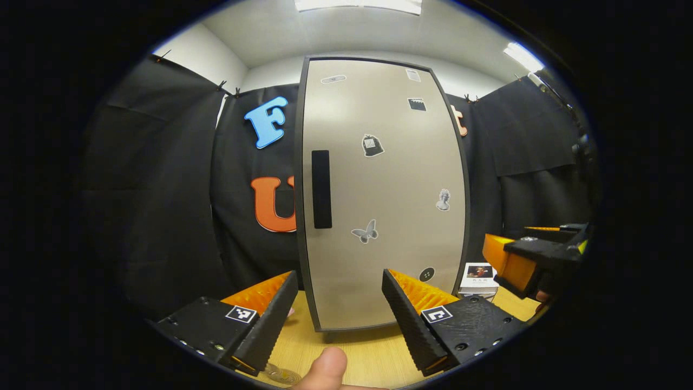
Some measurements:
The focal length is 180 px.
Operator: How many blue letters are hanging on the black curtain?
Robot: Just one
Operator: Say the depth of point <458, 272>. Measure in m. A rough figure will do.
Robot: 0.33 meters
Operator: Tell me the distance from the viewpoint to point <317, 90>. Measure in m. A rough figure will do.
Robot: 0.33 meters
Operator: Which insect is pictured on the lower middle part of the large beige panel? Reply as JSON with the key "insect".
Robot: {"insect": "butterfly"}
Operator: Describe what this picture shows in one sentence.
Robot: A fisheye view shows a gripper with black and orange jaws in front of a tall beige panel with a dark frame and grey stickers, with black curtains and colourful letters behind it.
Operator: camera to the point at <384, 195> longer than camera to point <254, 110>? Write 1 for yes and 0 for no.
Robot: 0
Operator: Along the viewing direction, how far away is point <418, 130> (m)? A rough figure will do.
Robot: 0.34 meters
